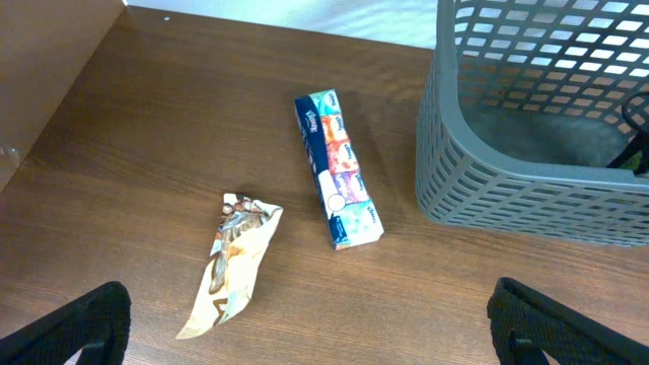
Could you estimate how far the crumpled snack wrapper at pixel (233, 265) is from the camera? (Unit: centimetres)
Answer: 44.1
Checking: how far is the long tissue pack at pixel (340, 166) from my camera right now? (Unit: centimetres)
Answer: 51.1
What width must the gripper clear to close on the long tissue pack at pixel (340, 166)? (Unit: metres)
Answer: 0.072
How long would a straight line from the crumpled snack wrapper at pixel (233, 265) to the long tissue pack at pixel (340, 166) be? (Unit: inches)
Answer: 8.3
